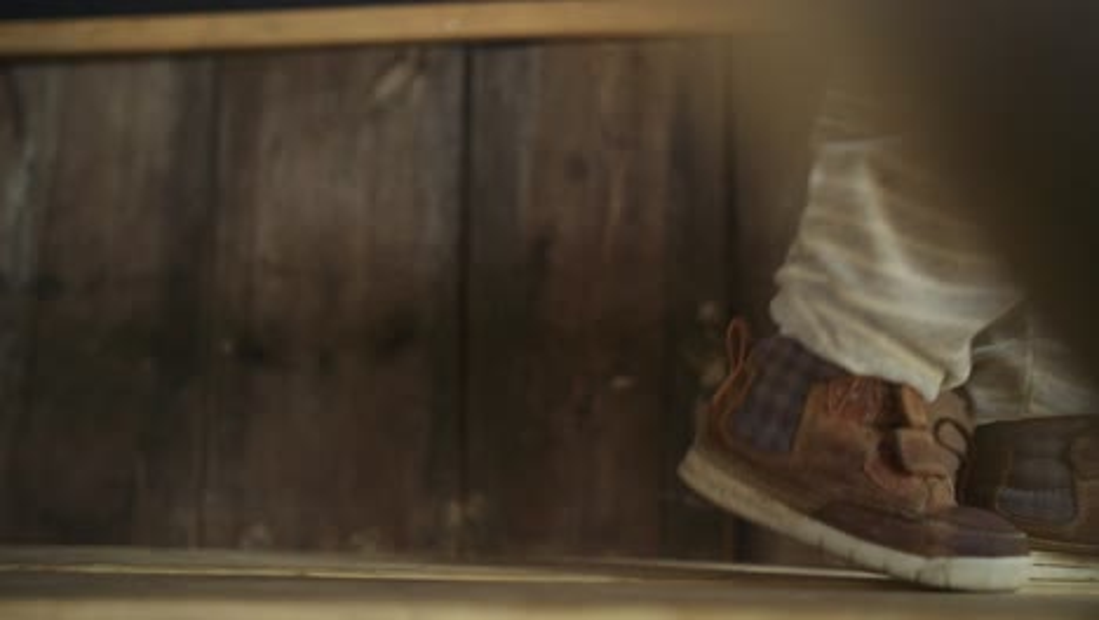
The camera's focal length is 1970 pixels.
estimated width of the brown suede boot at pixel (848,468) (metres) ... 0.078
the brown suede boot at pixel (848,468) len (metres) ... 0.157
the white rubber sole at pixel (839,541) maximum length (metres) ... 0.154
